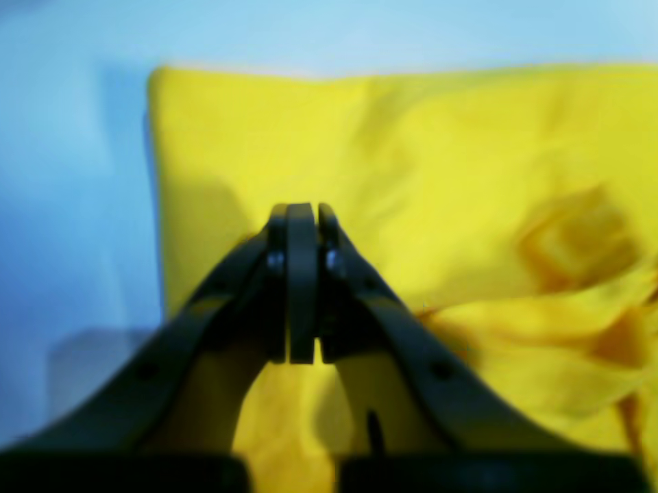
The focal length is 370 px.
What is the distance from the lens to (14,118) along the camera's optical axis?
13.6cm

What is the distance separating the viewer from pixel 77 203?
0.452 feet

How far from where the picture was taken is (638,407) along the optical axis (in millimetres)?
179

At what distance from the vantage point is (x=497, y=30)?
0.18 metres

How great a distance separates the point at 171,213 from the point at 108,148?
0.04 meters

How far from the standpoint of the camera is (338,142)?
16.2cm

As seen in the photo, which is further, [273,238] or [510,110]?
[510,110]

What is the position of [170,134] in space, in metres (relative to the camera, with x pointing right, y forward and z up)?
(-0.063, 0.144, 0.045)

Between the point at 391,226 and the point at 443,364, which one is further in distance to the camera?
the point at 391,226

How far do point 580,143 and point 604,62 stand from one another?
0.137 feet

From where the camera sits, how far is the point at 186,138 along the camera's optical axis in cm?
14.6

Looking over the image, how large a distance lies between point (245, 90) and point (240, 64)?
1.3 cm

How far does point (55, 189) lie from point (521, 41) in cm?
21.6

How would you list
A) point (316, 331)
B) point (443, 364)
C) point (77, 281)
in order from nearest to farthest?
1. point (443, 364)
2. point (316, 331)
3. point (77, 281)

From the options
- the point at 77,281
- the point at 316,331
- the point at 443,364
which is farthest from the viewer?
the point at 77,281

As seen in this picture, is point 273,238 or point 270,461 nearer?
point 273,238

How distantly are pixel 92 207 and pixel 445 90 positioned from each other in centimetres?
15.7

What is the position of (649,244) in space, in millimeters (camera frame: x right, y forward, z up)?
(156, 194, 1)

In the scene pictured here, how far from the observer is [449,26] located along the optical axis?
0.580 feet

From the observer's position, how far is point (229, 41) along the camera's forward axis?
6.14 inches

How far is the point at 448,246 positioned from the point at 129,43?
0.530 feet

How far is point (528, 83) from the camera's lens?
18.0 centimetres

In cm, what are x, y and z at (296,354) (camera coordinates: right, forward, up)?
(-0.9, 9.7, -2.8)
